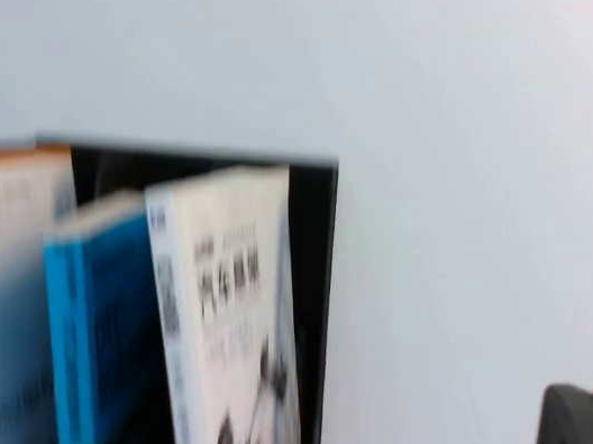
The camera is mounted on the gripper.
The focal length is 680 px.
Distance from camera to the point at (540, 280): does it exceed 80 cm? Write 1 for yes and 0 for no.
0
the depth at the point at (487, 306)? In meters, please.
0.481 m.
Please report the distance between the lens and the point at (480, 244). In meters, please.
0.476 m.
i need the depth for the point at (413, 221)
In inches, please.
18.8 in.
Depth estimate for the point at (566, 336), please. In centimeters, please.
47.8 cm.
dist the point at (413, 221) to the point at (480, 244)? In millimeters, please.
49 mm.
